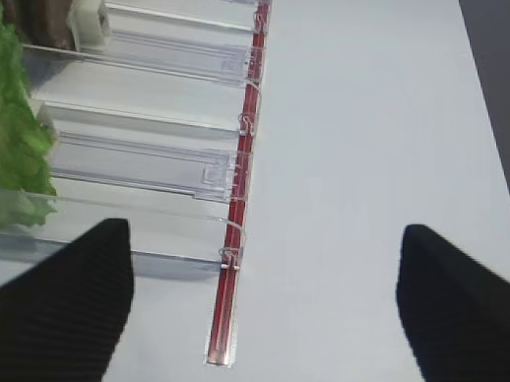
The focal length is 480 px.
* **remaining stroke from fingertips to the lettuce seen at <1, 142> (meters):** 0.14
* **the lettuce seen at <1, 142> side relative to gripper (left/right):** left
